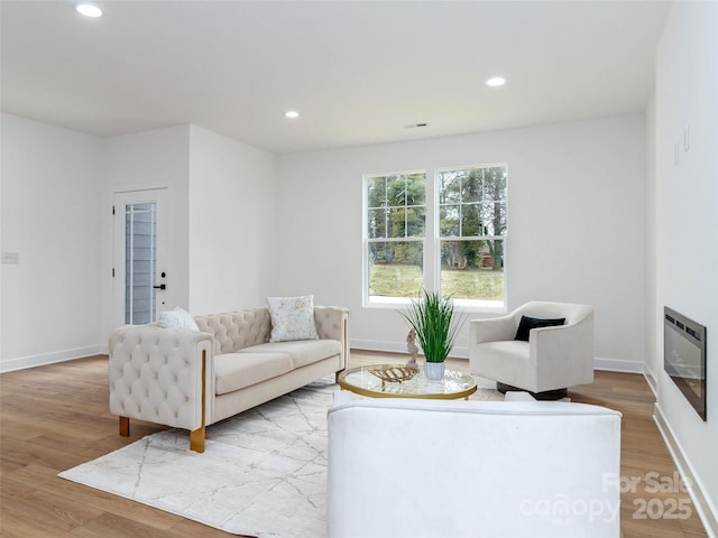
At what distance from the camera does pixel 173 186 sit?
5.46 metres

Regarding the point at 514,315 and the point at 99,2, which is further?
the point at 514,315

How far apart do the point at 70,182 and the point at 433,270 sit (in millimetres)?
4537

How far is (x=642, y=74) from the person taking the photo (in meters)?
3.94

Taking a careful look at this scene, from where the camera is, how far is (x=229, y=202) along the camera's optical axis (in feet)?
19.7

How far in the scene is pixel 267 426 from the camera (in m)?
3.35

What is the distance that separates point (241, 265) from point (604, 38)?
464 centimetres

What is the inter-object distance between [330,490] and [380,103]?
4058 millimetres

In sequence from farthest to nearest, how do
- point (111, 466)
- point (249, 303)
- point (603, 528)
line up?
point (249, 303) > point (111, 466) > point (603, 528)

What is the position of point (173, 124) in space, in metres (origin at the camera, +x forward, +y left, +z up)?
(5.42, 2.12, 1.65)

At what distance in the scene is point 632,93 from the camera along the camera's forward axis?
4383 mm

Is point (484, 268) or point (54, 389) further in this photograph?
point (484, 268)

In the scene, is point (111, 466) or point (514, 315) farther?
point (514, 315)

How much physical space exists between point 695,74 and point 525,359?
226 cm

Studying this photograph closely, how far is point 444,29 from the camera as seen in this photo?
10.5 ft

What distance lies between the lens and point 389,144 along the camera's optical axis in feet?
20.4

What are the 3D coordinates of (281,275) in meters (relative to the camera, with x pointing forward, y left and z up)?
(6.95, 1.14, -0.09)

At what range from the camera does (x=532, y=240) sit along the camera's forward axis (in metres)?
5.46

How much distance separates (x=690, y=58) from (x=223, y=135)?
4833 millimetres

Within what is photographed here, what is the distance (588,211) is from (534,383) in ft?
7.95

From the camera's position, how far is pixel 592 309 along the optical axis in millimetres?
4047

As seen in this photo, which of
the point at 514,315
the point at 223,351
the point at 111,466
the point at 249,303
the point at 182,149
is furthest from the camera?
the point at 249,303

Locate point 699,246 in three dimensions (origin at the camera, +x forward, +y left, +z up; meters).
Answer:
(2.21, -1.59, 0.11)
